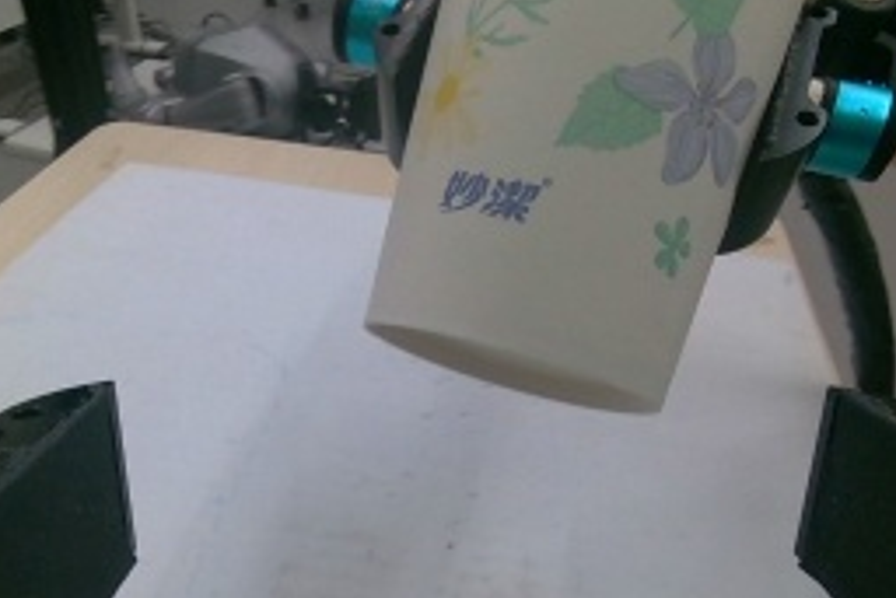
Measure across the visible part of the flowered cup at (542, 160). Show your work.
Real span ≈ 5.3 cm
Edge pixels: (414, 128), (730, 207)
Apparent span = √((730 − 414)² + (207 − 128)²) = 326 px
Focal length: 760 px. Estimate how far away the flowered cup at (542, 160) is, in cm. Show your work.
Distance from the camera = focal length × real span / apparent span = 760 × 5.3 / 326 = 12.4 cm
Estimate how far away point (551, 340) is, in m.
0.118
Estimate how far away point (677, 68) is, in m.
0.112
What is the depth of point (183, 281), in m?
0.475
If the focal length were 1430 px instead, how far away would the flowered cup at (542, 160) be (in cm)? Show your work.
Distance from the camera = focal length × real span / apparent span = 1430 × 5.3 / 326 = 23.2 cm
